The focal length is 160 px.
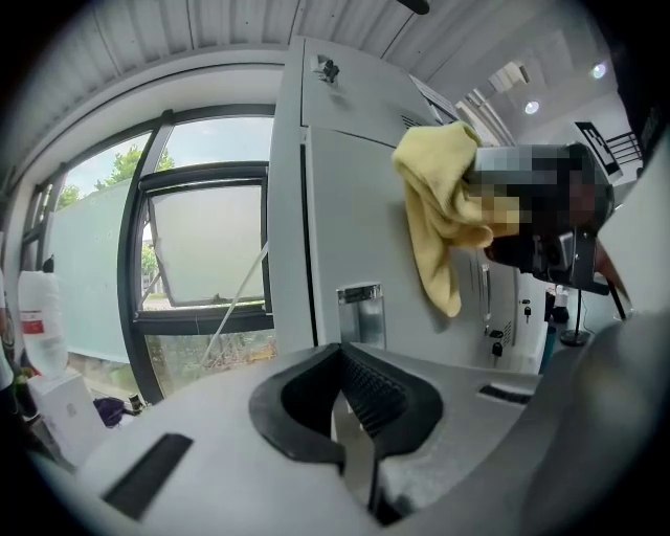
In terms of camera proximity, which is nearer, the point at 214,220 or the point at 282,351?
the point at 282,351

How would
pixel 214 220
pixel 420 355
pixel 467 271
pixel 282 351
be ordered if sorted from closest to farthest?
pixel 282 351 → pixel 420 355 → pixel 467 271 → pixel 214 220

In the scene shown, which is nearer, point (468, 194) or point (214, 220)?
point (468, 194)

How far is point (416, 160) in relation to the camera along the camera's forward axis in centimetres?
9.4

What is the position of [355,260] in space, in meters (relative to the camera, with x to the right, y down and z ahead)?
(0.015, -0.005, 0.124)

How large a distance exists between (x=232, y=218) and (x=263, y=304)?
0.553 meters

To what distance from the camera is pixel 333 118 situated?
0.159 metres

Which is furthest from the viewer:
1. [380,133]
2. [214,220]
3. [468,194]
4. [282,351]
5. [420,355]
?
[214,220]

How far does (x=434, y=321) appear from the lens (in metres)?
0.159

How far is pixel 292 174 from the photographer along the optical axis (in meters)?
0.131

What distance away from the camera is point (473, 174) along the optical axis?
8.2 cm

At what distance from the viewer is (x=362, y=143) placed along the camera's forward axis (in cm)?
14.9

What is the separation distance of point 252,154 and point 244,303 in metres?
0.956

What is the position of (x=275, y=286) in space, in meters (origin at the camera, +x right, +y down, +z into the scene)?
(-0.047, 0.016, 0.118)

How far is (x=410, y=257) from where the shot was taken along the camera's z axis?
0.152 meters

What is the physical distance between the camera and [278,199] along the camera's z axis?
0.125m

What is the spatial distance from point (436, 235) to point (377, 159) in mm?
104

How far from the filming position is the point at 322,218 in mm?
116

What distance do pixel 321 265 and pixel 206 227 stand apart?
3.531ft

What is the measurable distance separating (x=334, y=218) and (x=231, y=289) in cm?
105.5

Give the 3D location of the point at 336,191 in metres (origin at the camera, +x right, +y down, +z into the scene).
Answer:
(0.000, -0.062, 0.123)

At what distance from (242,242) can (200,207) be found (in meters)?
0.361

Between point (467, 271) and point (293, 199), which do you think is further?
point (467, 271)
